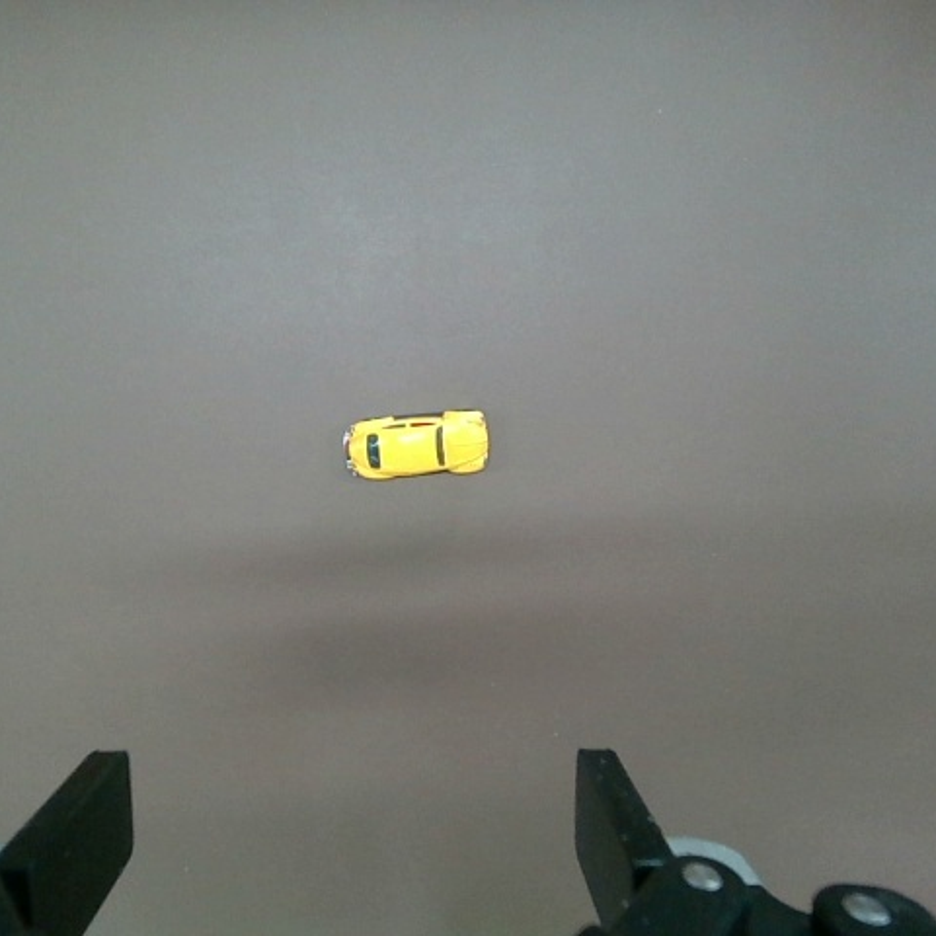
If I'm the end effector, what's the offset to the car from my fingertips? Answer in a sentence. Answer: The hand-frame displacement from the fingertips to the car is 2.0 cm right, 5.2 cm up and 40.1 cm forward.
